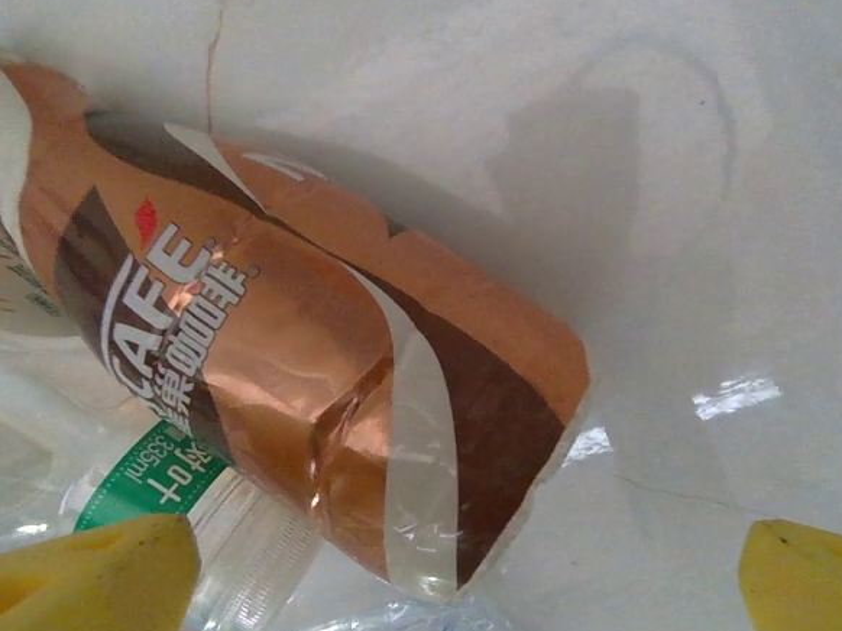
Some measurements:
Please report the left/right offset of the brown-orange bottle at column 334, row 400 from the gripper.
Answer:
Left by 2.0 centimetres.
